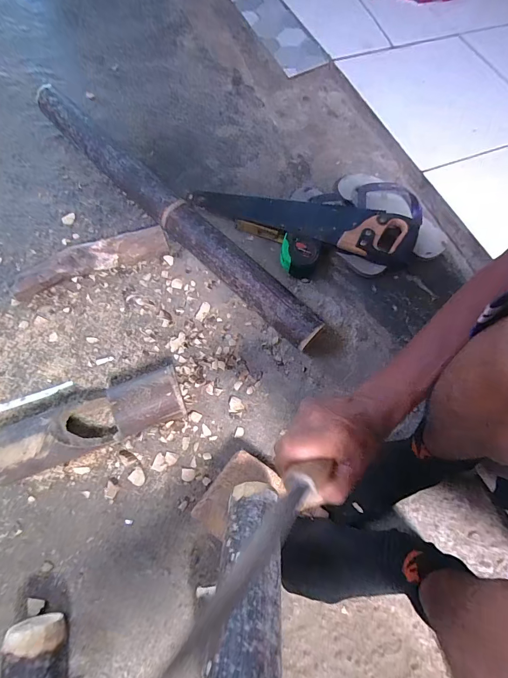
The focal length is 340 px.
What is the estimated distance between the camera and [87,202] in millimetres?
689

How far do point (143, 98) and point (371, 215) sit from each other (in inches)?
24.27

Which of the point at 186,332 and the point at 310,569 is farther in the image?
the point at 186,332

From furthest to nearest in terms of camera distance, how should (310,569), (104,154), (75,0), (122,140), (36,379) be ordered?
1. (75,0)
2. (122,140)
3. (104,154)
4. (36,379)
5. (310,569)

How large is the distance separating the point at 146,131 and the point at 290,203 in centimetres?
39.0

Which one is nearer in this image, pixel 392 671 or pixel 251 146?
pixel 392 671

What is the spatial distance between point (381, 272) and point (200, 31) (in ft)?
2.66

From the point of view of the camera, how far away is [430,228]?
681 mm

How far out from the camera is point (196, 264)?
66.0 centimetres

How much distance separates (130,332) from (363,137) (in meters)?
0.67

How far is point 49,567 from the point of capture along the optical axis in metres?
0.46

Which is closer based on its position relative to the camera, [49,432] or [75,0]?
[49,432]

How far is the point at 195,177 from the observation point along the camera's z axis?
28.86 inches

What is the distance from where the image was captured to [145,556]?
0.47 m

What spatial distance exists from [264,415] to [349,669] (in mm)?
348

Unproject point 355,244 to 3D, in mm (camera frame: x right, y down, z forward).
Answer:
(195, -181, 647)

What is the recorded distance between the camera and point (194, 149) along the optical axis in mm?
765

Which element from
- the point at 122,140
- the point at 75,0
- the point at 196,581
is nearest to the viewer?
the point at 196,581

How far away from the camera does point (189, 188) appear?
725 millimetres

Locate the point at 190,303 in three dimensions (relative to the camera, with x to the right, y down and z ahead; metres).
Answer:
(-0.119, -0.066, 0.630)

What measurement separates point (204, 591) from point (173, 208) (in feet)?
1.97

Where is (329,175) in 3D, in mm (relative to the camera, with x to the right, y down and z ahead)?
(167, -364, 747)

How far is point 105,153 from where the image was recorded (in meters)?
0.66
